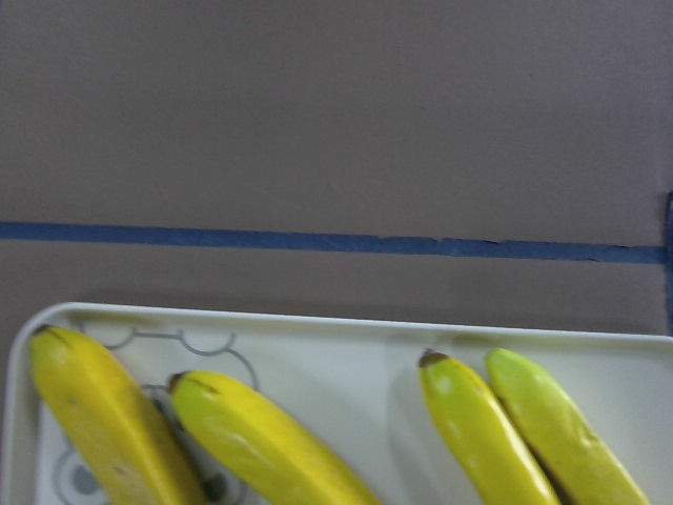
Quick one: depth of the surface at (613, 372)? 10.6 inches.
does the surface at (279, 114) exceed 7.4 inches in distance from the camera Yep.
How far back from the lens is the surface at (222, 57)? 11.5 inches.
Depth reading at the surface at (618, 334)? 10.5 inches.
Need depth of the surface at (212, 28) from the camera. 11.5 inches.
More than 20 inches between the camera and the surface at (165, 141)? Nope.
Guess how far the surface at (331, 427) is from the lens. 10.6 inches.
